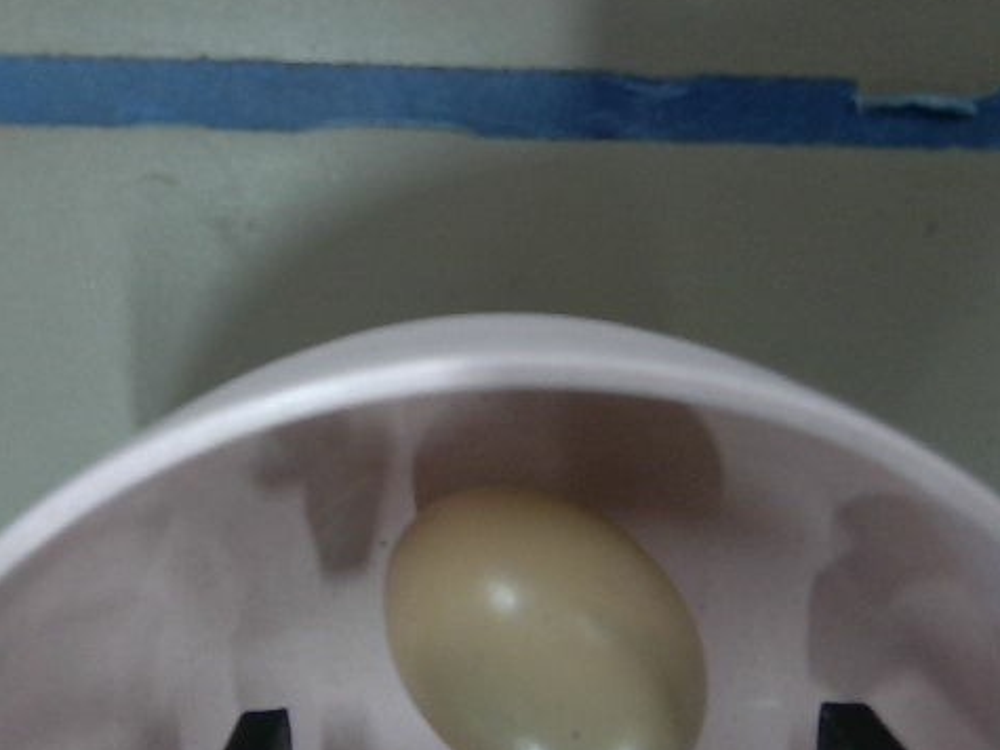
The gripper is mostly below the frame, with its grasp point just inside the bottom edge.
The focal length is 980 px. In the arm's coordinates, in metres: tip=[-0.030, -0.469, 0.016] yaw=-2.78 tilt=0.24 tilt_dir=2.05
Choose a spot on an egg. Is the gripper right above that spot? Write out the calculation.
Egg: pixel (546, 647)
Spot straight below the gripper: (548, 743)
Gap right in the picture ≈ -0.002 m
Gap up in the picture ≈ 0.028 m
Picture right, in the arm's axes = (cos(yaw), sin(yaw)) = (cos(-2.78), sin(-2.78)) = (-0.935, -0.354)
Picture up, in the arm's axes = (-sin(yaw), cos(yaw)) = (0.354, -0.935)
Move = gap right × picture right + gap up × picture up = -0.002 × (-0.935, -0.354) + 0.028 × (0.354, -0.935) = (0.012, -0.025) m
New position = tip + move = (-0.030, -0.469) + (0.012, -0.025) = (-0.018, -0.494) m
Length of the move = √(0.012² + (-0.025)²) = 0.028 m
Lined up (within 0.02 m)? 0.028 ≥ 0.02, so no
